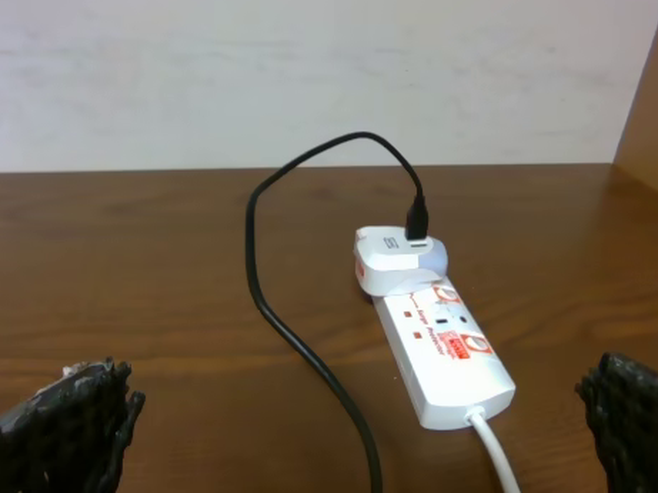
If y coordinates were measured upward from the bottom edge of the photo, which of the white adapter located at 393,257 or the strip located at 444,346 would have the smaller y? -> the strip
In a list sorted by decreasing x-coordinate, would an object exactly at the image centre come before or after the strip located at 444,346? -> after
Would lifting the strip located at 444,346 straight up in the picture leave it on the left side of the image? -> no
